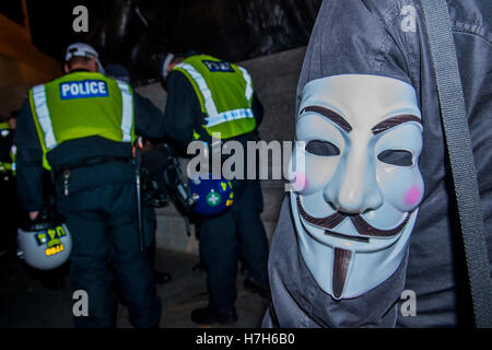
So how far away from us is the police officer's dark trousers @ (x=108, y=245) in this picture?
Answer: The depth of the police officer's dark trousers @ (x=108, y=245) is 90.9 in.
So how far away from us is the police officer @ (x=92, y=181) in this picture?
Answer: The depth of the police officer @ (x=92, y=181) is 85.6 in.
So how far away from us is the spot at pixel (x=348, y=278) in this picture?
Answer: The depth of the spot at pixel (x=348, y=278) is 40.2 in.
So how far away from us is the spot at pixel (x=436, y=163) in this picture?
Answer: The depth of the spot at pixel (x=436, y=163) is 41.5 in.
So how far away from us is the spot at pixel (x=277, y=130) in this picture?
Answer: The depth of the spot at pixel (x=277, y=130) is 126.5 in.
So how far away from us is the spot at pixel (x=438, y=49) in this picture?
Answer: The depth of the spot at pixel (x=438, y=49) is 37.8 in.
